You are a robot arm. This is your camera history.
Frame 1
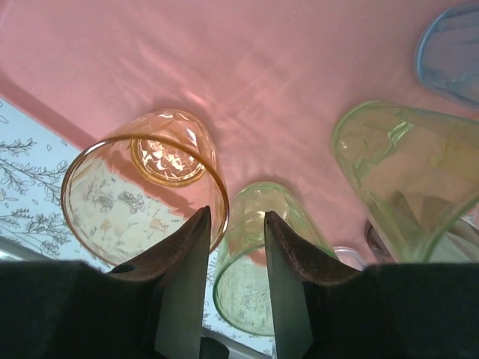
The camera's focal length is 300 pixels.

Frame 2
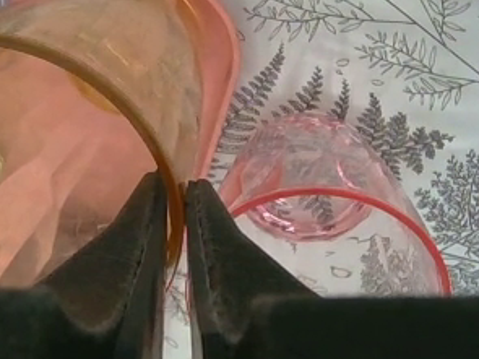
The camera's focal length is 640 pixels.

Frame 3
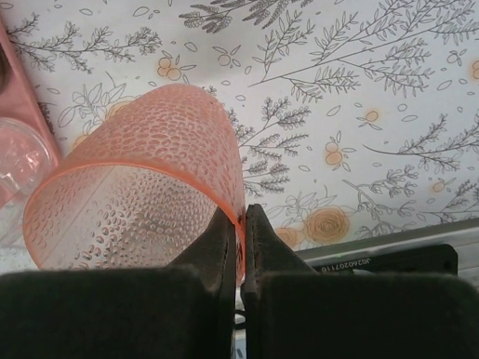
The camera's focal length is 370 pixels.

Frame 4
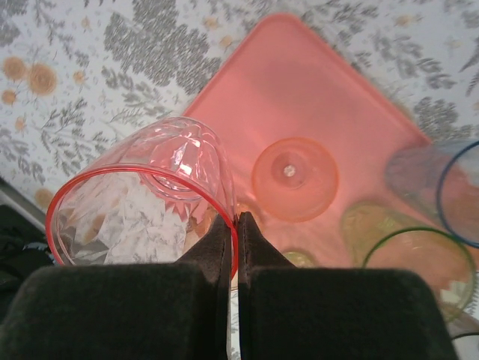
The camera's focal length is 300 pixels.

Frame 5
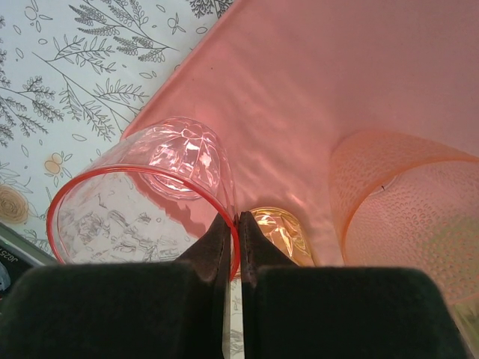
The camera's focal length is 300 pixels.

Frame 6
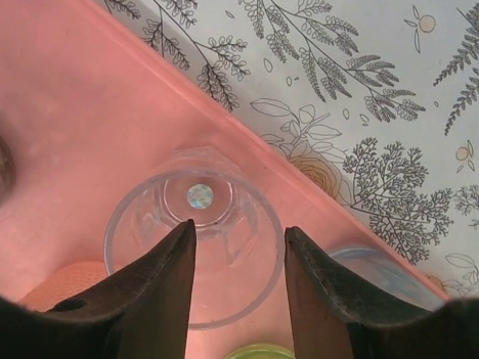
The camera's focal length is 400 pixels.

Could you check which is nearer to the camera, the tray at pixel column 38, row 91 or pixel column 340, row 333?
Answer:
pixel column 340, row 333
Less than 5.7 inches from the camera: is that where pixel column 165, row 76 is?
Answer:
no
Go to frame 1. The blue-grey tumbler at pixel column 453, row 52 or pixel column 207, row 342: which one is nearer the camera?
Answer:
the blue-grey tumbler at pixel column 453, row 52
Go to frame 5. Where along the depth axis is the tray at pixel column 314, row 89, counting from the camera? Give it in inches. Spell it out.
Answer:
eight inches
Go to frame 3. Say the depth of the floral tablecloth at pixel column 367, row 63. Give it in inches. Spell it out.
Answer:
ten inches
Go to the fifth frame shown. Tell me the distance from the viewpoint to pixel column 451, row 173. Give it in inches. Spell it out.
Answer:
eight inches
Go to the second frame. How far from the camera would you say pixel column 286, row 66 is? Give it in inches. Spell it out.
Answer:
eleven inches
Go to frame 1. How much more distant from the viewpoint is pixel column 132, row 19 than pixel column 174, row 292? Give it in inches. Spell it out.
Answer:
five inches
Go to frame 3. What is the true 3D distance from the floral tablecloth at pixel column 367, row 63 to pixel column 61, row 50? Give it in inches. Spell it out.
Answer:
eight inches
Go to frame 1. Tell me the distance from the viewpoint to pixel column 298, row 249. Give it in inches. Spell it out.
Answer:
four inches
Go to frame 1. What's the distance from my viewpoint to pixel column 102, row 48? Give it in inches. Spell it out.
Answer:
eight inches
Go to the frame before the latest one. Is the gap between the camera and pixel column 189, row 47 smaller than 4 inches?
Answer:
no
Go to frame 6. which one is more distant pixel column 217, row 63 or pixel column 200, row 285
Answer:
pixel column 200, row 285
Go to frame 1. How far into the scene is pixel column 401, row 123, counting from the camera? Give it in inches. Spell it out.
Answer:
seven inches
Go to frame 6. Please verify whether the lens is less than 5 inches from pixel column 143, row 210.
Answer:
no
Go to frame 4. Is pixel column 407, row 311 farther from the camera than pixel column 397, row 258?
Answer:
no
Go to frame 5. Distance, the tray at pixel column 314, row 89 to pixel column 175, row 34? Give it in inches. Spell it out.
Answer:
four inches
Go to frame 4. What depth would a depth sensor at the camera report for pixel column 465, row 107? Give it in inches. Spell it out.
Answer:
thirteen inches
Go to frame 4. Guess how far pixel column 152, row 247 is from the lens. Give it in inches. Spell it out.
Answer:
six inches
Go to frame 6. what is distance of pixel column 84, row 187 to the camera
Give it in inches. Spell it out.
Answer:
eight inches
